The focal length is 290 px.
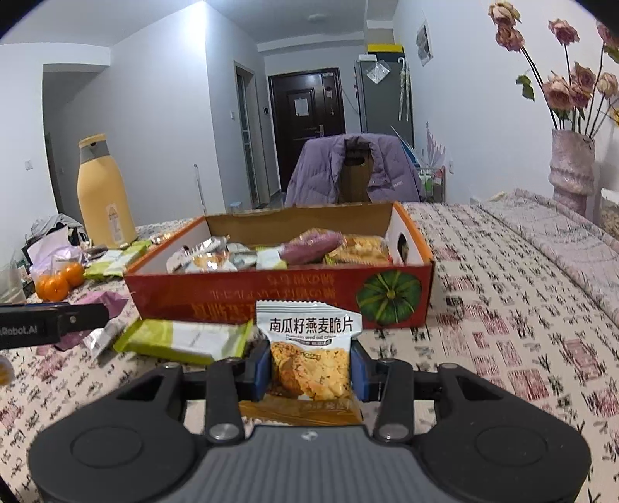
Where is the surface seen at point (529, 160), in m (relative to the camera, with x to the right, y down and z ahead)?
(0.812, -0.441, 0.769)

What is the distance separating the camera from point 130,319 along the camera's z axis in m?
0.325

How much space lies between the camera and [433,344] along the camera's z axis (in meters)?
0.241

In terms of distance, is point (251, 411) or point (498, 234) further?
point (498, 234)

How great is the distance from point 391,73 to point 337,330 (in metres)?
3.181

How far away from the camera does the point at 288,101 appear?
4.069m

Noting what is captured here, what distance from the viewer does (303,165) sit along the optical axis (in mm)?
1217

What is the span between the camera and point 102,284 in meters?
0.436

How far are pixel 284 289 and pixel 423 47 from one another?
95.78 inches

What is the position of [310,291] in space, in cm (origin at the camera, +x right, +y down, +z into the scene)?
(0.0, 1.0, 25.4)

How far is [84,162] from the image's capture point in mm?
507

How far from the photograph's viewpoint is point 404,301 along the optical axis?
249 mm

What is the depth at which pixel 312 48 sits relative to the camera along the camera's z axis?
3512mm

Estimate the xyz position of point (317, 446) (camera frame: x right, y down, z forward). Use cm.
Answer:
(0.1, 3.4, 5.2)

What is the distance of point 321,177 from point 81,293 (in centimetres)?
102.2

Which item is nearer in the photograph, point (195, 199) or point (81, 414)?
point (81, 414)

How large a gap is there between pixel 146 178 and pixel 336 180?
2537 mm

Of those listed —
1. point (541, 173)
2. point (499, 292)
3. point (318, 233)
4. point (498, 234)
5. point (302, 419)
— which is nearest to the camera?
point (302, 419)

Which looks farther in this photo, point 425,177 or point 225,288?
point 425,177

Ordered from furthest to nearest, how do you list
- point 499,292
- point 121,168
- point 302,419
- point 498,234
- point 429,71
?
point 121,168 > point 429,71 > point 498,234 > point 499,292 > point 302,419

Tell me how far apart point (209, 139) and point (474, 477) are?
2.988m

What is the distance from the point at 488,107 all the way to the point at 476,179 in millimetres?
428

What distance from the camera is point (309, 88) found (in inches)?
154.67
